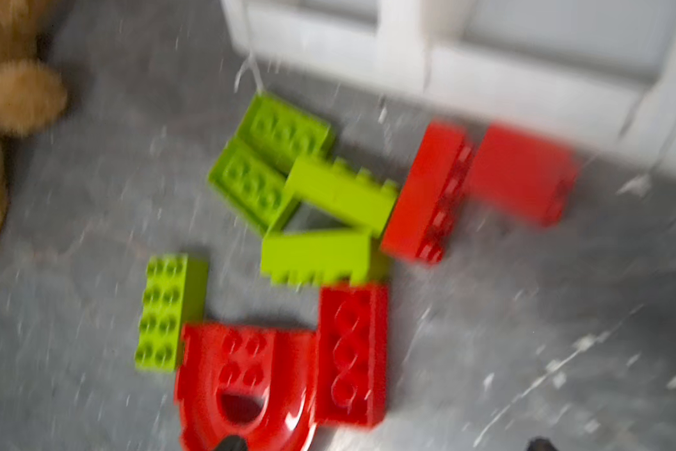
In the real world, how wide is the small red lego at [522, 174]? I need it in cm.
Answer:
Approximately 4.3 cm
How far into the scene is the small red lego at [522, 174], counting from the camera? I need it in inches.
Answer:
Approximately 7.4 in
